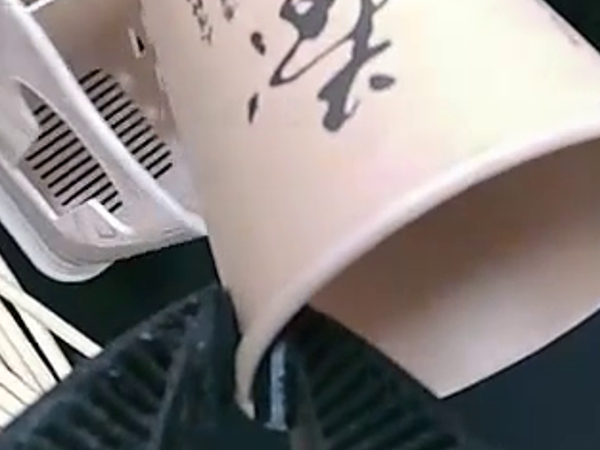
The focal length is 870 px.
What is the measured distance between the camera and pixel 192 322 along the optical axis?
11.9cm

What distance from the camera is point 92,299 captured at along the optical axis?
13.39 inches

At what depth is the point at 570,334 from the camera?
444mm

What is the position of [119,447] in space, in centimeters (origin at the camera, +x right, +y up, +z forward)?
(-2.0, -2.5, 9.9)

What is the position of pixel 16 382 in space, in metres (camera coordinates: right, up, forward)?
(-0.103, -0.057, 0.323)

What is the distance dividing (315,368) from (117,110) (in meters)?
0.254

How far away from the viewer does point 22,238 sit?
32.8 centimetres

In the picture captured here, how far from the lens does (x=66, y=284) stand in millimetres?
336

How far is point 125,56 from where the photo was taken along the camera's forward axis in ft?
1.112

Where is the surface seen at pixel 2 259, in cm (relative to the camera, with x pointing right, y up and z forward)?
(-11.0, -1.3, 32.4)

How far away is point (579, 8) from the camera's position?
1.055 metres

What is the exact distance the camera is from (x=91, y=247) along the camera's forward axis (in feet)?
0.991

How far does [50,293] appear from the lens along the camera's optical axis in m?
0.333
